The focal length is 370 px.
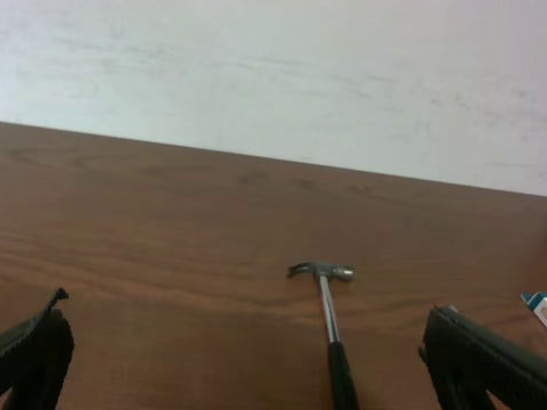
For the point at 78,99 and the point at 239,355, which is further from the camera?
the point at 78,99

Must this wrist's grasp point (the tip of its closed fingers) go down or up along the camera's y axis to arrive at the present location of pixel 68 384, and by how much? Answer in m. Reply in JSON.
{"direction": "down", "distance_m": 0.087}

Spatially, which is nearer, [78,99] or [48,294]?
[48,294]

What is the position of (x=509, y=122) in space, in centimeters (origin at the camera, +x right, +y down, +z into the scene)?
(37.4, -13.1, 61.4)

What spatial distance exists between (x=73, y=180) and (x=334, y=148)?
39.9 cm

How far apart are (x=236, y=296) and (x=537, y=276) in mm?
362

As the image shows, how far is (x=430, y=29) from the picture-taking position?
0.54m

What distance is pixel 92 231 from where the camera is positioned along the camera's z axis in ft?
1.24

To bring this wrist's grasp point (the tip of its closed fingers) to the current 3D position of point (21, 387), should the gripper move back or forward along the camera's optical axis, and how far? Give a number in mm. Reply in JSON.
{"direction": "back", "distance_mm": 17}

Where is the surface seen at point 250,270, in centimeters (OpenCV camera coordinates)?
(-2.4, 6.6, 37.2)

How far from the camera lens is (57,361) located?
3.37 inches

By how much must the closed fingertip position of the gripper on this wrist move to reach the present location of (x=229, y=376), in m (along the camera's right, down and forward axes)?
(-0.024, 0.091, 0.173)

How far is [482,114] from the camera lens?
60.6 centimetres

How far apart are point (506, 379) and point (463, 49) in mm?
596

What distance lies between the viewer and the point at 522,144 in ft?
2.08

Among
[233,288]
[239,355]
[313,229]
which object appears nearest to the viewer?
[239,355]

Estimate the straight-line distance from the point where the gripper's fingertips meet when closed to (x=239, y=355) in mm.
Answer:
208

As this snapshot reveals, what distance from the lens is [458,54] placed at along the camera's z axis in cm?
55.9

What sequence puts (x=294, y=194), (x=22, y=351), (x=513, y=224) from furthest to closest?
1. (x=513, y=224)
2. (x=294, y=194)
3. (x=22, y=351)

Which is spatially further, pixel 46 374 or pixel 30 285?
pixel 30 285

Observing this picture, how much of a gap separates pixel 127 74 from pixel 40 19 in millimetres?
136

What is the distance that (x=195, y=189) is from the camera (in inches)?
19.37

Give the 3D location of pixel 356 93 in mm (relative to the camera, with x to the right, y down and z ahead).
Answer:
(126, -171, 580)

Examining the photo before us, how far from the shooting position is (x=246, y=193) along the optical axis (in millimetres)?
507

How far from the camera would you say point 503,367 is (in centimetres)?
7.2

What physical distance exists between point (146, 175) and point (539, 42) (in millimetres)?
591

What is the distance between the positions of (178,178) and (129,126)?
154mm
